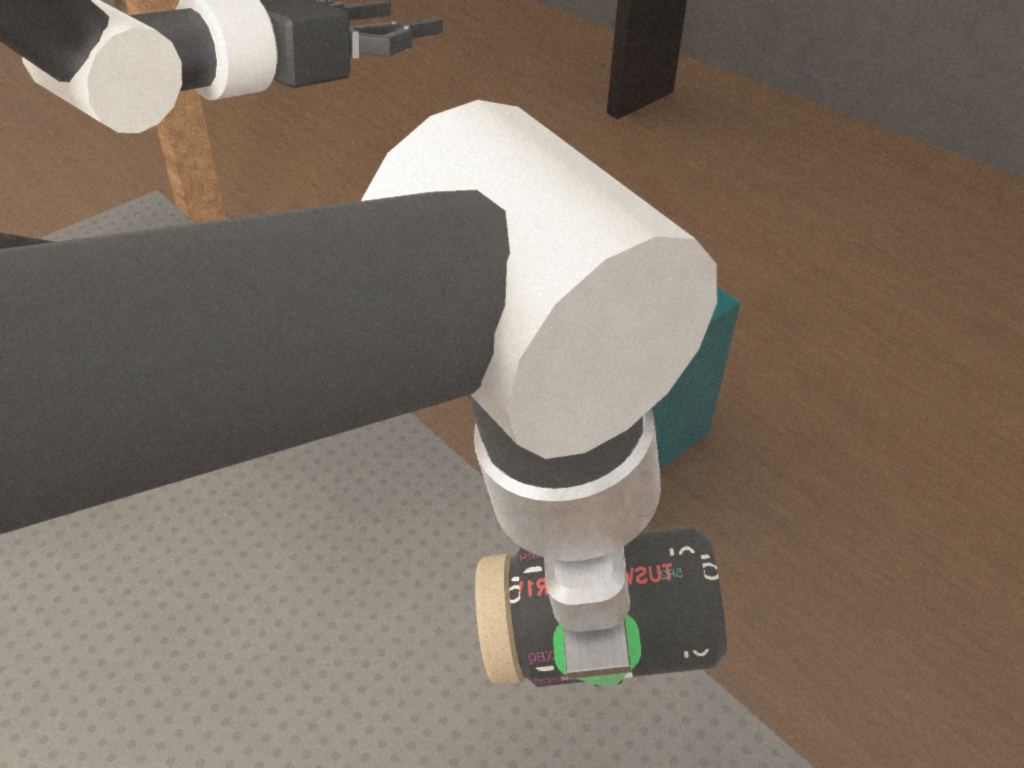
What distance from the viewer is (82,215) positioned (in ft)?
6.842

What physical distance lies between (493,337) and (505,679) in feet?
0.746

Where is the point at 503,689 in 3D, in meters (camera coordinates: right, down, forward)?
(-0.005, 0.181, 0.609)

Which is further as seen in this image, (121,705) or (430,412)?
(430,412)

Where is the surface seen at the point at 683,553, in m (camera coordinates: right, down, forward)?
(0.073, 0.072, 0.439)

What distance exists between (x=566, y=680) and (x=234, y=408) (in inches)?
10.55

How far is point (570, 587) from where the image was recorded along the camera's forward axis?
0.371m

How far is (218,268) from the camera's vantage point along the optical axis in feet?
0.742

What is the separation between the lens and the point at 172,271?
220 mm

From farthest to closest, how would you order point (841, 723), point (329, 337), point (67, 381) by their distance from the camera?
point (841, 723)
point (329, 337)
point (67, 381)

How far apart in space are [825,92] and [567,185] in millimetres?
2371

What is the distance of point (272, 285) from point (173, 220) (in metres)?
0.750

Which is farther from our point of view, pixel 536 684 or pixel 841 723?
pixel 841 723

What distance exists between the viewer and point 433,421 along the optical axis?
1.708m

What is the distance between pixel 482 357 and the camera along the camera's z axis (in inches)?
10.71

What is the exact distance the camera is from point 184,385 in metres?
0.215

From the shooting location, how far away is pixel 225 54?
2.335 ft
